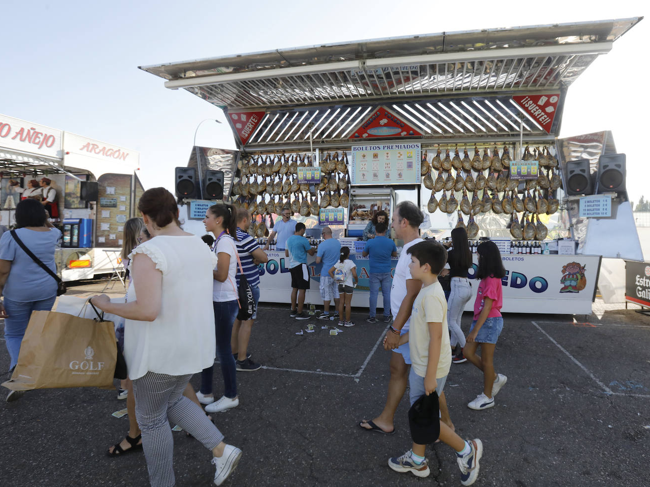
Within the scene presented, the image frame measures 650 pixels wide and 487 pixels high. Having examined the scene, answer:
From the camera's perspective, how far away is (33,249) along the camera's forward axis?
334 centimetres

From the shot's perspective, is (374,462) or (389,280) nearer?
(374,462)

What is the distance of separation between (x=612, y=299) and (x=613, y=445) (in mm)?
7098

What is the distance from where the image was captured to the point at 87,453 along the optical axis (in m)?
2.60

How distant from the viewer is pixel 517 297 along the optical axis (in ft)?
22.7

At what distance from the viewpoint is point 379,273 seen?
638 cm

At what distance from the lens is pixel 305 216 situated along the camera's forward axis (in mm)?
8708

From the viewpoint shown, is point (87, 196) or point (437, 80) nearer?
point (437, 80)

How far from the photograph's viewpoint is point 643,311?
7.40 meters

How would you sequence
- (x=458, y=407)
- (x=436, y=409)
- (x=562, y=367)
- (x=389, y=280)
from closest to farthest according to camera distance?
1. (x=436, y=409)
2. (x=458, y=407)
3. (x=562, y=367)
4. (x=389, y=280)

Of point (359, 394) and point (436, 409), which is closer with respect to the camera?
point (436, 409)

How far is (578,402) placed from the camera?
3.43m

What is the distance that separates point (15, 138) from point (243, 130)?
19.8 feet

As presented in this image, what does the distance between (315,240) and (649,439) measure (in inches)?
249

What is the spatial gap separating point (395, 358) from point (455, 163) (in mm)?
6212

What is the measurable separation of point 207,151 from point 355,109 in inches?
145

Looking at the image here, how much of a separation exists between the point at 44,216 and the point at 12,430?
73.2 inches

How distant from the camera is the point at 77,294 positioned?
9.24 metres

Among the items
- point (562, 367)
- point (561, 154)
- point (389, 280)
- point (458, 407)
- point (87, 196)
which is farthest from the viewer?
point (87, 196)

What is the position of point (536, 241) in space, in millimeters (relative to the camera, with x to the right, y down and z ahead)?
(4485, -54, 7720)

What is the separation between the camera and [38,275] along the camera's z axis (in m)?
3.39

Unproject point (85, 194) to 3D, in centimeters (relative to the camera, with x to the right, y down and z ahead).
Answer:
(-778, -160, 1175)

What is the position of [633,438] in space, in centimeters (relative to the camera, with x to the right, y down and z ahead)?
(239, 151, 282)
